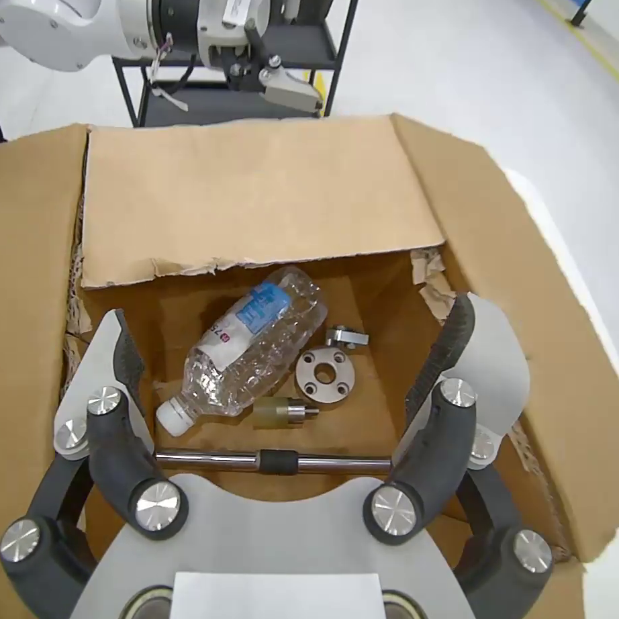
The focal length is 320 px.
### Find the true width of the round metal flange. Reply in plain English.
Measured across, the round metal flange comes to 5.9 centimeters.

### Which one is less deep in the scene, the long steel rod or the small metal block? Reply in plain English.
Of the long steel rod and the small metal block, the one in front from the camera's view is the long steel rod.

### Please report the distance between the lens and the round metal flange. Reply in plain English.
From the lens, the round metal flange is about 31.8 centimeters away.

### How far apart, point to point, are the small metal block at (348, 336) and the long steel rod at (275, 462)? Reply in plain English.
The small metal block and the long steel rod are 13.2 centimeters apart.

